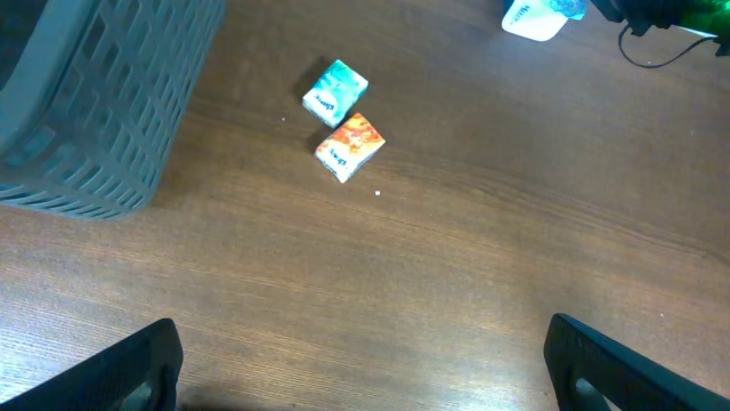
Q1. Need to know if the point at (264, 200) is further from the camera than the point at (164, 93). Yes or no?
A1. yes

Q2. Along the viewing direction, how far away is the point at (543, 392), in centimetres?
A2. around 45.9 cm

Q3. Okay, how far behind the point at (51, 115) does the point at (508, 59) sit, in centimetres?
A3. around 35.7 cm

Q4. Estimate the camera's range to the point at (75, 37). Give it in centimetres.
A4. around 20.1 cm

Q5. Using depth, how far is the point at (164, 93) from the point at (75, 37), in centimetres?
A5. around 16.6 cm

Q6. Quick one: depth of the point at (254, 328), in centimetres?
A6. around 40.9 cm

